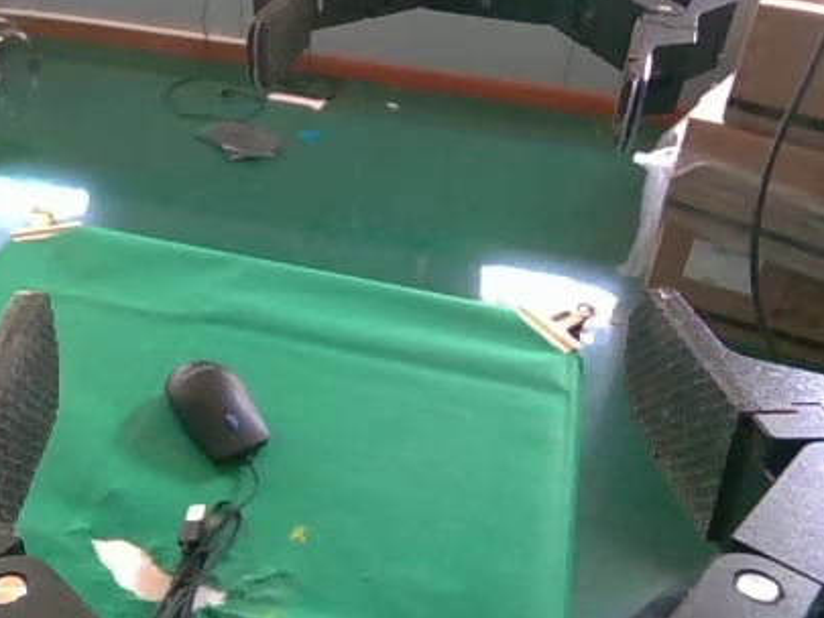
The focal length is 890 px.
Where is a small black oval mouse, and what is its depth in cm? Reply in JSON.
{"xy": [214, 409], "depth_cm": 70.0}
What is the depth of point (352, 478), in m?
0.683
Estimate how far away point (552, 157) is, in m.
2.951
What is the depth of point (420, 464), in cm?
69.7
